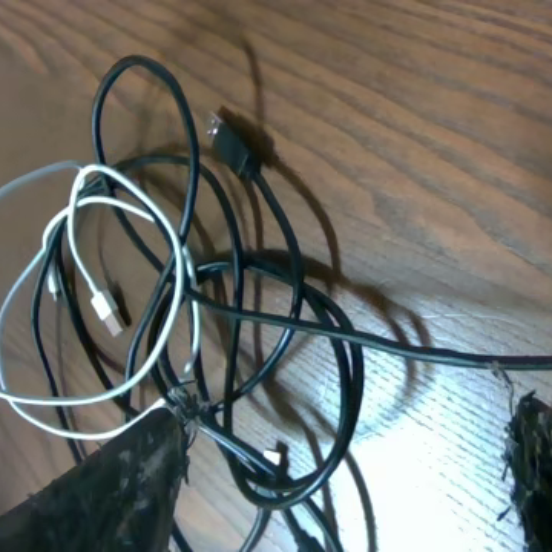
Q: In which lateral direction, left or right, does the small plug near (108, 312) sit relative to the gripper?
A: Left
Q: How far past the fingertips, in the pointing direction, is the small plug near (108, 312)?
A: 7.1 inches
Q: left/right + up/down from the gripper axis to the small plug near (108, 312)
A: 5.2 inches to the left, 2.7 inches down
